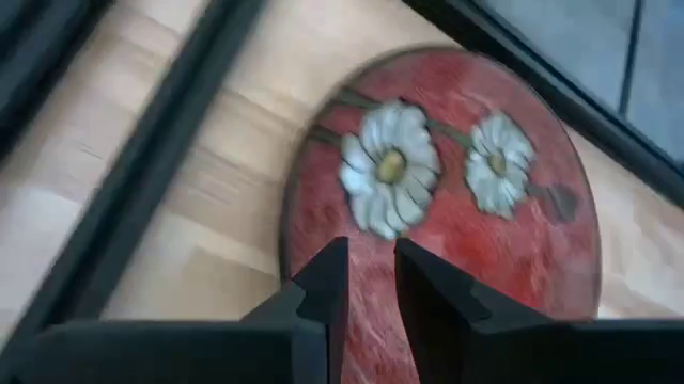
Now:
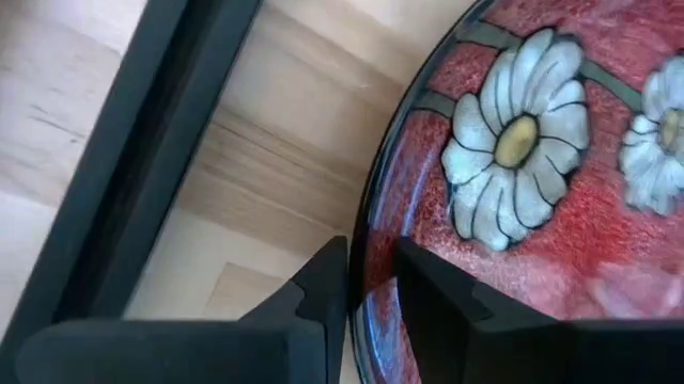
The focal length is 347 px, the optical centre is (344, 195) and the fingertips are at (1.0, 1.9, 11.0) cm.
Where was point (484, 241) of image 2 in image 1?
[378, 232]
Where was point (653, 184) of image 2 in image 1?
[494, 196]
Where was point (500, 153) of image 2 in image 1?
[380, 173]
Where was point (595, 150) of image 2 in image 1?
[447, 174]
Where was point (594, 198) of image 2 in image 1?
[453, 206]
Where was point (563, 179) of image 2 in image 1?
[429, 193]
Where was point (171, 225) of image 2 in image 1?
[156, 218]
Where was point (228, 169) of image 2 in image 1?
[196, 182]
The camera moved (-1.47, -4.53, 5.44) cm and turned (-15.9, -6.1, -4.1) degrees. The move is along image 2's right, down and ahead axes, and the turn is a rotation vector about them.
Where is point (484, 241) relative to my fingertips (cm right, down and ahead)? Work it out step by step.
Match in image 1: (378, 232)
Lens distortion: small
Without the rotation = (378, 232) rotated by (15.9, 6.1, 4.1) degrees = (417, 139)
Disparity in y = 139 - 241 = -102 px
Pixels from centre = 139 - 195 = -56 px
Depth = (focal length * move down - pixels from centre * move ahead) / disparity = (347 * (-4.53) - (-56) * 5.44) / (-102) = (-1571.91 - (-304.64)) / (-102) = -1267.27 / (-102) = 12.4 cm
Right of the camera = (x - centre x) * depth / focal length = (484 - 344) * 12.4 / 347 = 5.0 cm
Down from the camera = (y - centre y) * depth / focal length = (241 - 195) * 12.4 / 347 = 1.6 cm
Offset = (right, down, depth) - fingertips = (5.0, 1.6, 12.4) - (1.0, 1.9, 11.0) = (4.0, -0.3, 1.4) cm
Between the fingers? maybe
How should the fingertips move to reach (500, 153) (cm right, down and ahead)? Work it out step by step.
Match in image 1: (380, 173)
Lens distortion: small
Without the rotation = (380, 173) rotated by (15.9, 6.1, 4.1) degrees = (427, 75)
Disparity in y = 75 - 153 = -78 px
Pixels from centre = 75 - 195 = -120 px
Depth = (focal length * move down - pixels from centre * move ahead) / disparity = (347 * (-4.53) - (-120) * 5.44) / (-78) = (-1571.91 - (-652.8)) / (-78) = -919.11 / (-78) = 11.8 cm
Right of the camera = (x - centre x) * depth / focal length = (500 - 344) * 11.8 / 347 = 5.3 cm
Down from the camera = (y - centre y) * depth / focal length = (153 - 195) * 11.8 / 347 = -1.4 cm
Offset = (right, down, depth) - fingertips = (5.3, -1.4, 11.8) - (1.0, 1.9, 11.0) = (4.3, -3.3, 0.8) cm
Between the fingers? no
